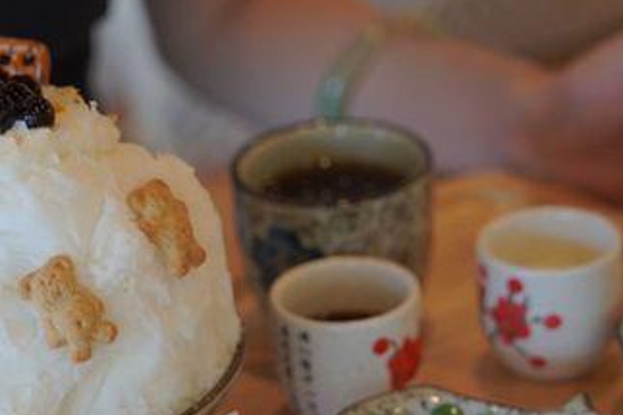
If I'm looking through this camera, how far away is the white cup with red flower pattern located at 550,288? 87.2 cm
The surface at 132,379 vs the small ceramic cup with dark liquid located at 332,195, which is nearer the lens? the surface at 132,379
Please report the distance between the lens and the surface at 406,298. 87.3 cm
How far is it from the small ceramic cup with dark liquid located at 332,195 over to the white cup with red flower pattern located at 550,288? 12.1 cm
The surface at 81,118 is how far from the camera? 75.6 cm
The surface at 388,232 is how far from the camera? 91.4 cm
